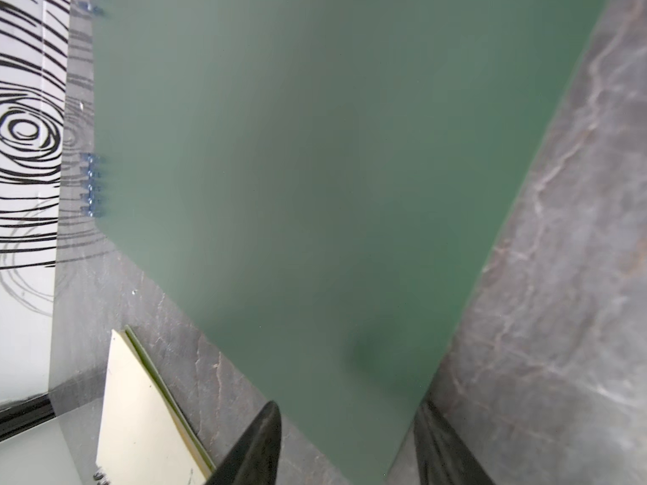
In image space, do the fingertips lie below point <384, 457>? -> No.
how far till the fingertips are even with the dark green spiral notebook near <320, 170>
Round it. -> Roughly 2 in.
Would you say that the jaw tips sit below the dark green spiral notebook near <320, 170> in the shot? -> Yes.
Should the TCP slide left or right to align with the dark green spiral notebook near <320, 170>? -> My answer: left.
